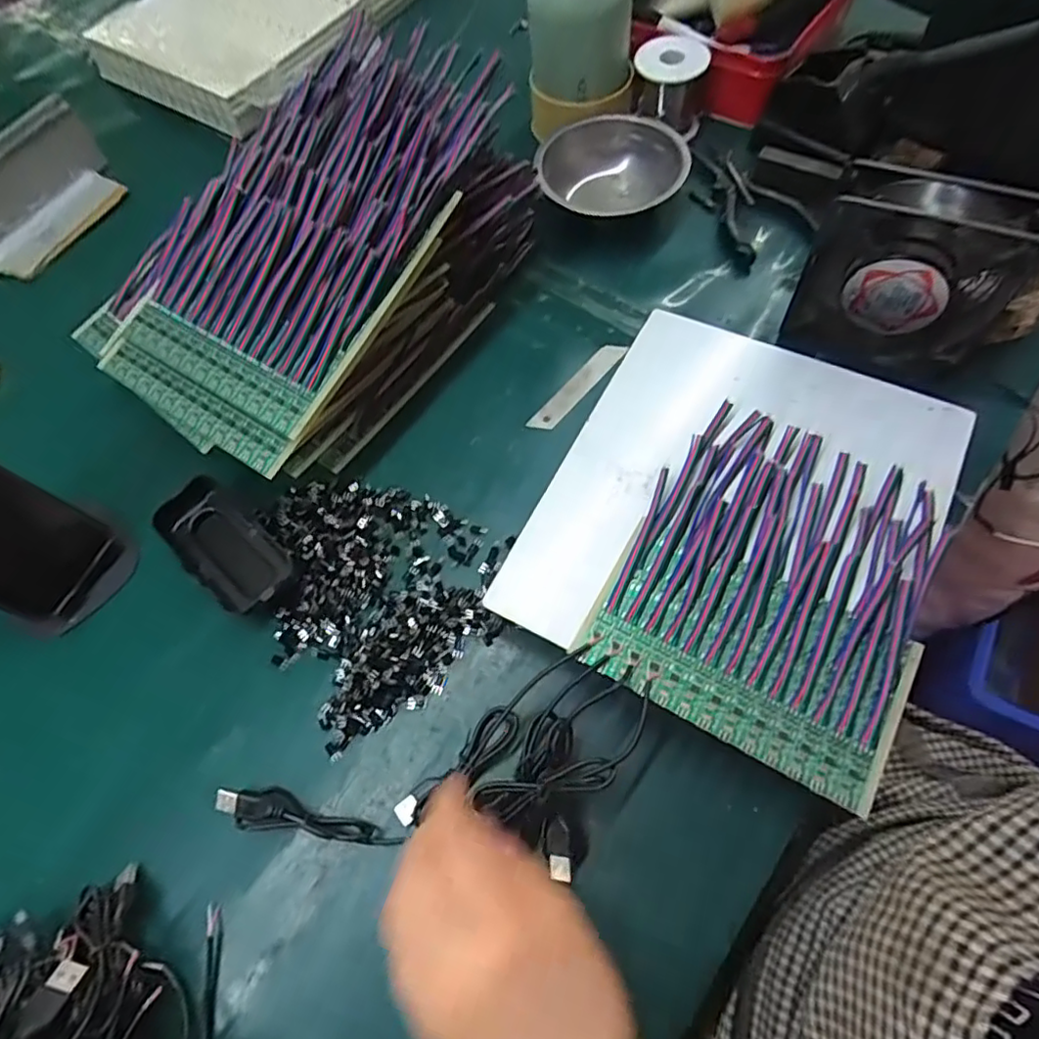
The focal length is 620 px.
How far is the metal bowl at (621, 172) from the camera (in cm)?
55.8
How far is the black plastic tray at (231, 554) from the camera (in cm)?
42.2
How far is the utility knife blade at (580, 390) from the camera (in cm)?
47.9
